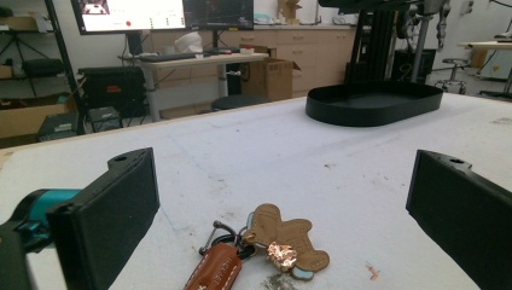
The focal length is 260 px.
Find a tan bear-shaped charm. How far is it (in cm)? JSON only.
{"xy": [269, 230], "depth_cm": 17.5}
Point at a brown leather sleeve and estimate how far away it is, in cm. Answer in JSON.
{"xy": [219, 267], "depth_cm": 14.7}
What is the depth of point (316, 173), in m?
0.271
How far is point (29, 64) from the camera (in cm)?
231.3
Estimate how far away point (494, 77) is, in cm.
366.2
